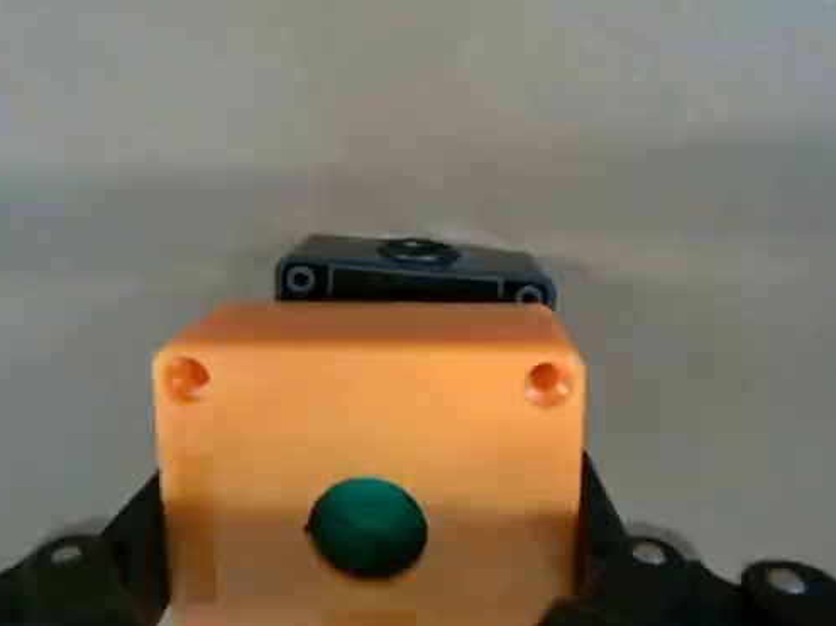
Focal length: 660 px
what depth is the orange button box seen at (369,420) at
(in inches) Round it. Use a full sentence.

Measured from the camera, the orange button box seen at (369,420) is 4 inches away.

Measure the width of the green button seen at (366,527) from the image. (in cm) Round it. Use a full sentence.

The estimated width of the green button seen at (366,527) is 2 centimetres.

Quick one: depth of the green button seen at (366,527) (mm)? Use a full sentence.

The camera sees the green button seen at (366,527) at a depth of 117 millimetres.

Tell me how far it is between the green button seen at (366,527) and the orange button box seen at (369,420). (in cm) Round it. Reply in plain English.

Straight-line distance, the green button seen at (366,527) to the orange button box seen at (369,420): 2 centimetres.

